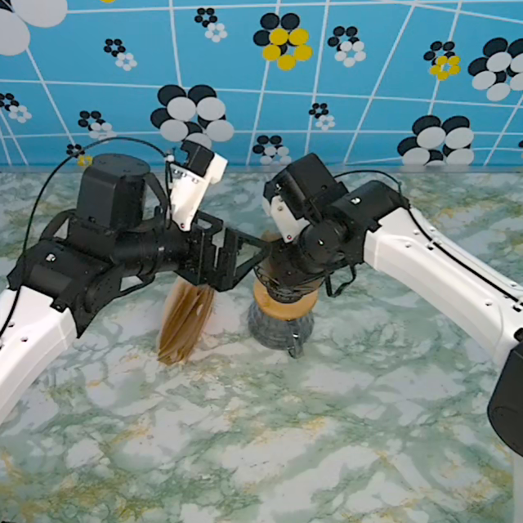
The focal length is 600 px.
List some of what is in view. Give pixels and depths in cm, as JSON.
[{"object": "round wooden dripper holder", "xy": [285, 311], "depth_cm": 90.4}, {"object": "clear glass carafe", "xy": [292, 335], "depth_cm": 90.1}]
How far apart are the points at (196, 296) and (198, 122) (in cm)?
39.7
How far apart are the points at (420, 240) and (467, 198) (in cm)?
66.2
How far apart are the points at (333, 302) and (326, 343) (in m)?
0.079
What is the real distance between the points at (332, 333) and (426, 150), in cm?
48.1
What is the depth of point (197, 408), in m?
0.915
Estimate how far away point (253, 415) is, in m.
0.908
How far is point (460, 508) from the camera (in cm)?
82.3
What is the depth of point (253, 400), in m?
0.924
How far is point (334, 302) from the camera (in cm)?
103.1
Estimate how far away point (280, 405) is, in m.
0.916
